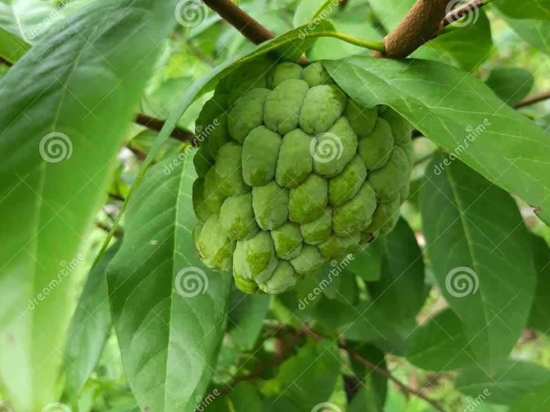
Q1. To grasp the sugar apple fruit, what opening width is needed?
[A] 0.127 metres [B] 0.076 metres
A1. B

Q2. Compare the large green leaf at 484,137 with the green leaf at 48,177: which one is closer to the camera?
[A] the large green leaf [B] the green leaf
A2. B

